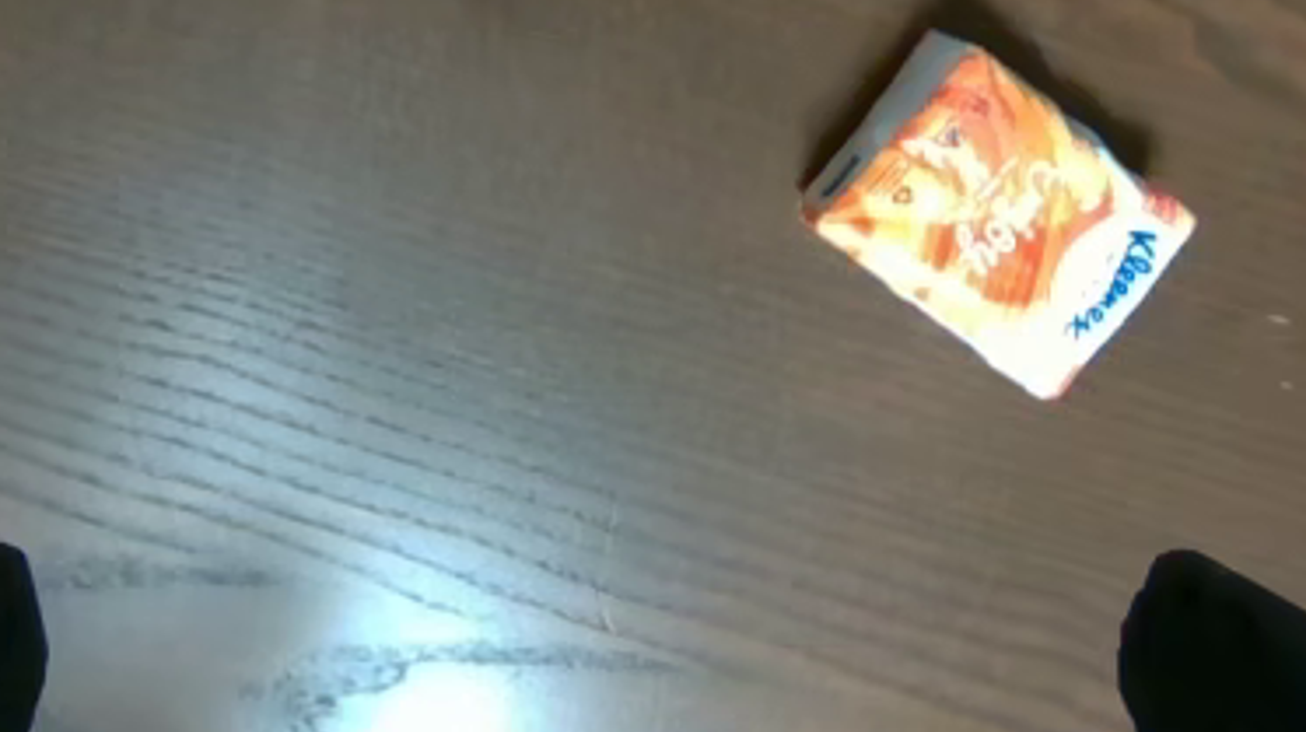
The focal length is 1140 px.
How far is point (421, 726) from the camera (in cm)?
29.1
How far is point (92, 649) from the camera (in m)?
0.281
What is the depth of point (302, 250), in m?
0.268
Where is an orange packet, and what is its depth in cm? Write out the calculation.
Position in the image: (975, 197)
Edge pixels: (866, 115), (1125, 313)
Size in pixels = sqrt((1125 - 866)^2 + (313 - 115)^2) = 326 px
Physical size ≈ 7.3 cm
Distance from the camera = focal length * physical size / size in pixels = 1140 * 7.3 / 326 = 25.5 cm
